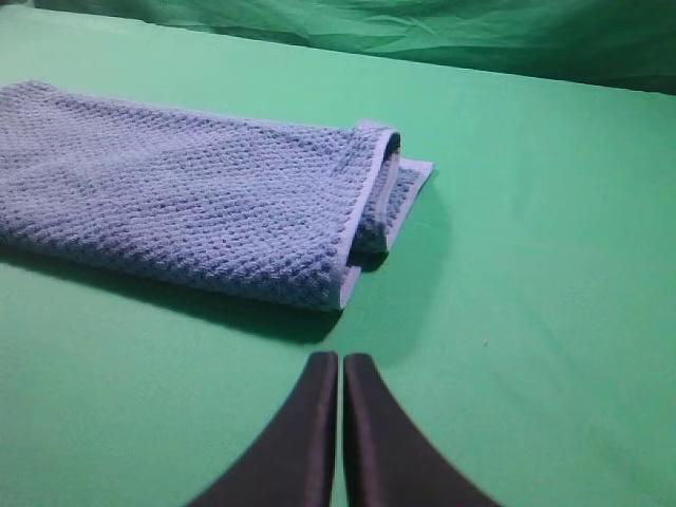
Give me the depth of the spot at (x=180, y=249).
12.7 in
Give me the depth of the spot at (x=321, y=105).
22.3 in
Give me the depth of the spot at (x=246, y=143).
16.6 in
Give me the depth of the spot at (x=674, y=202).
16.5 in
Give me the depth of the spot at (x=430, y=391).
10.8 in
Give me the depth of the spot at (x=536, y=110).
22.1 in
